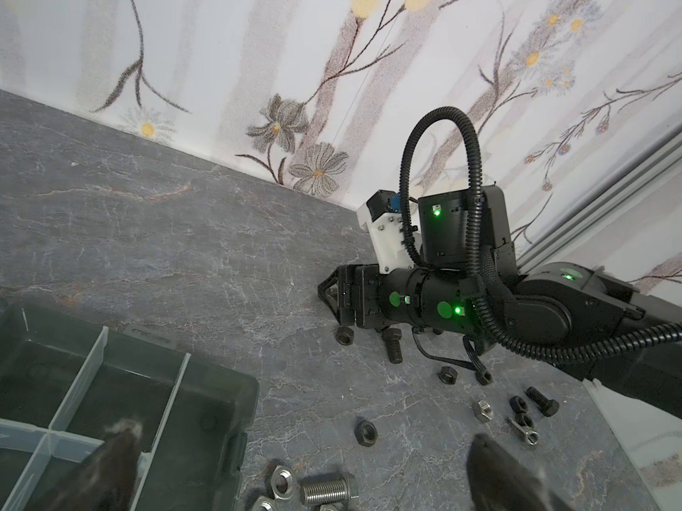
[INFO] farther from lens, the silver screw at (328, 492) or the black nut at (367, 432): the black nut
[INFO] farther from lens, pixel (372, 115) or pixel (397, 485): pixel (372, 115)
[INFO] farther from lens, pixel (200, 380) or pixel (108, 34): pixel (108, 34)
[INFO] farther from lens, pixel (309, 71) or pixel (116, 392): pixel (309, 71)
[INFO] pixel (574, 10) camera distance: 0.523 metres
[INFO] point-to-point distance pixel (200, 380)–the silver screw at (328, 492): 0.146 metres
